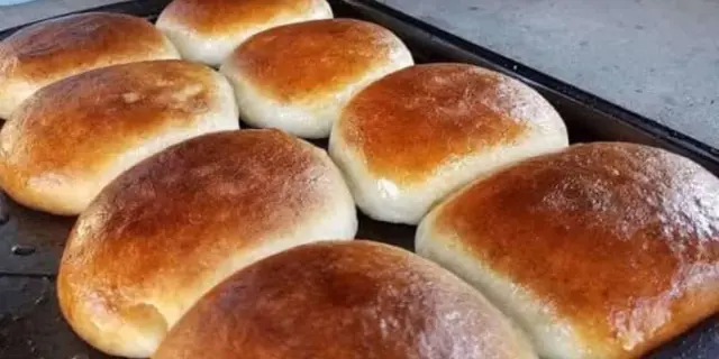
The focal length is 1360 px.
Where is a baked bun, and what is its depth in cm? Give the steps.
Pixel: (437, 136)
Endpoints: (338, 163), (549, 104)
Span in the image = √((549 − 338)² + (163 − 104)²) = 219 px
Actual span ≈ 10.0 cm
Depth = focal length × actual span / span in the image = 1360 × 10.0 / 219 = 62.1 cm
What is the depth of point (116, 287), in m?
0.545
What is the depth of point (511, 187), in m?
0.560
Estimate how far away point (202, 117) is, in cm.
65.8
